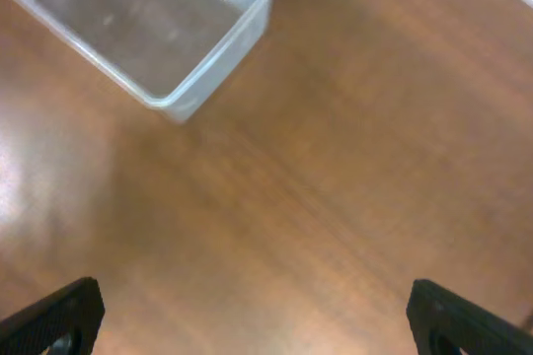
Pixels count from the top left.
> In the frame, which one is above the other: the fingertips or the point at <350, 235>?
The point at <350, 235>
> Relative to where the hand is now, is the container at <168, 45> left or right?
Left
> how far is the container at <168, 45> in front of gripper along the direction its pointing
0.361 m
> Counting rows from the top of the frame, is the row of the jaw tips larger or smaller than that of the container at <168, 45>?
Larger
